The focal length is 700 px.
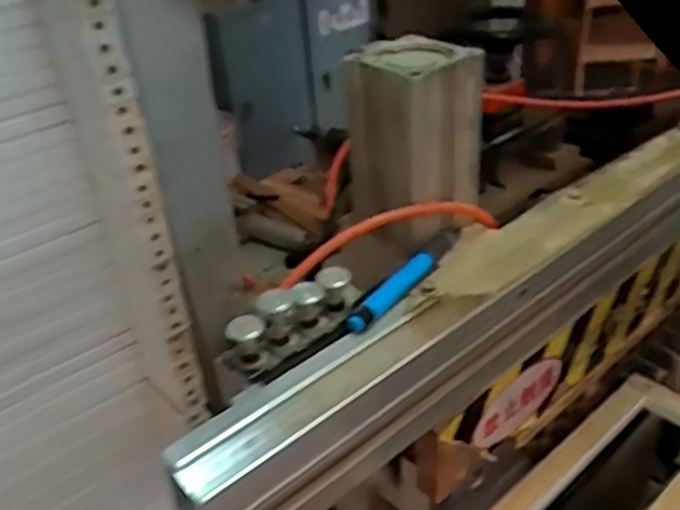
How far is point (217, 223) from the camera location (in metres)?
1.020

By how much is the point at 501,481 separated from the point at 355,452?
26.0cm

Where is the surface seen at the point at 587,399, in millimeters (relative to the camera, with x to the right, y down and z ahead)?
(239, 139, 680)

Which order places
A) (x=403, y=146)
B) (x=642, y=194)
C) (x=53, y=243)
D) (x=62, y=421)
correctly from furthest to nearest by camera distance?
(x=62, y=421) > (x=53, y=243) > (x=642, y=194) > (x=403, y=146)

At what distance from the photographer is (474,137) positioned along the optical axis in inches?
17.79

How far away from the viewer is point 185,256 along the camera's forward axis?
98.5 cm

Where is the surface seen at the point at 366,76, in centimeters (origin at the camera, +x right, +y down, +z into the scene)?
(1.6, -10.7, 42.5)

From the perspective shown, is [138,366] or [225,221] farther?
[225,221]

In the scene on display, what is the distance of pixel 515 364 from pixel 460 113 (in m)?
0.180

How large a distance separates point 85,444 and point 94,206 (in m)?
0.240

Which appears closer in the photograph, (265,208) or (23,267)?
(23,267)

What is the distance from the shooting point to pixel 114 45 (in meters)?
0.454

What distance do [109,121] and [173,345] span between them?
0.699 ft

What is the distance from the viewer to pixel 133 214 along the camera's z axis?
1.711 ft

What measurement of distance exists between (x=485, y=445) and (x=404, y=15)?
3.553 ft

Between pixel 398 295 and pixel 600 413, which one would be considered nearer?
pixel 398 295

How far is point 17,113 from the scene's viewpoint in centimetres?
52.5

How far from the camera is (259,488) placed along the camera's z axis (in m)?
0.350

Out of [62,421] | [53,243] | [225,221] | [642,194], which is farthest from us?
[225,221]

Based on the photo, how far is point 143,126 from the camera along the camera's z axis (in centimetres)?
49.8

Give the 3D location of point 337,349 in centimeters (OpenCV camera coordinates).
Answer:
(-0.1, 5.1, 38.5)

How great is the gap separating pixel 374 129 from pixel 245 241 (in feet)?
2.330

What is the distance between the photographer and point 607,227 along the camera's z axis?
504 millimetres
